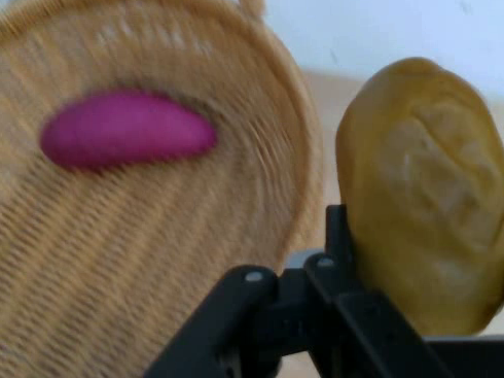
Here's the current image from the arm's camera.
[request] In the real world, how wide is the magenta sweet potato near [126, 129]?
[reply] roughly 0.049 metres
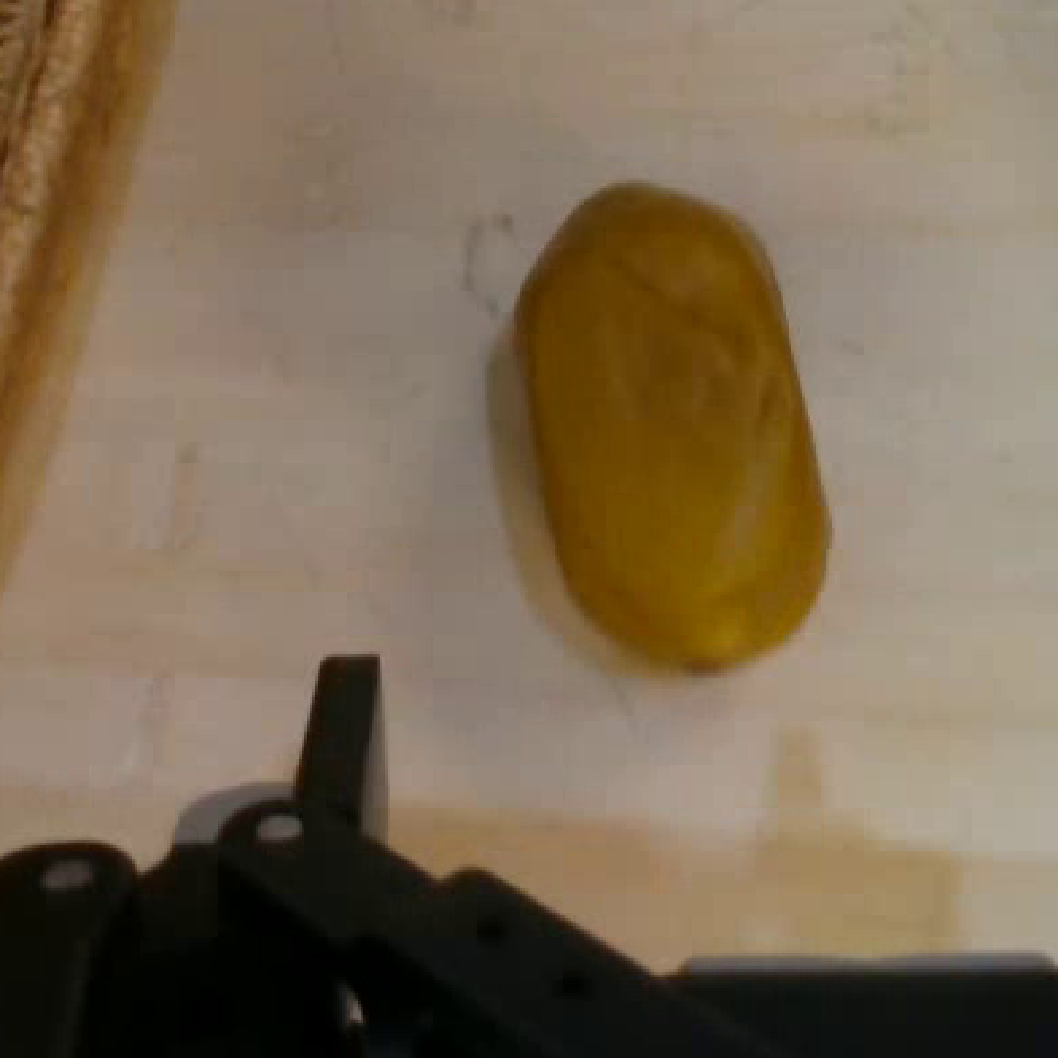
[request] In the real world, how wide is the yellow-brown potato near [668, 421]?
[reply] roughly 0.049 metres
